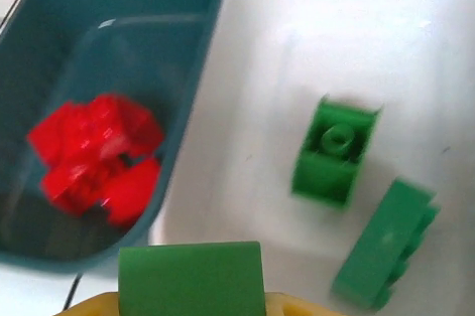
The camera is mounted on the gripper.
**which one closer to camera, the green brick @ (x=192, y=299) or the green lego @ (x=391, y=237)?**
the green brick

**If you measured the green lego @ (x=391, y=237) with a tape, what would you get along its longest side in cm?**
6.5 cm

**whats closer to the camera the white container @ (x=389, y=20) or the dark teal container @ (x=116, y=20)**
the white container

